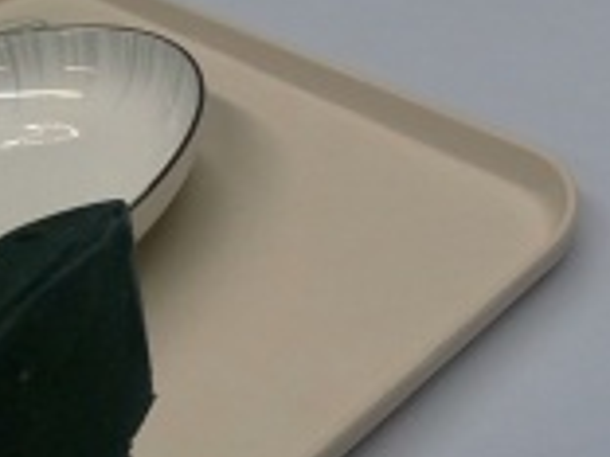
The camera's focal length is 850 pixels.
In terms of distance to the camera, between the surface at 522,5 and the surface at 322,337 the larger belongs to the surface at 522,5.
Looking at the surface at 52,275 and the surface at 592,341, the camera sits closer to the surface at 52,275.
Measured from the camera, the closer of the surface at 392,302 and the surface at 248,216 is the surface at 392,302.
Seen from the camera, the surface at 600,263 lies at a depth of 233 millimetres.
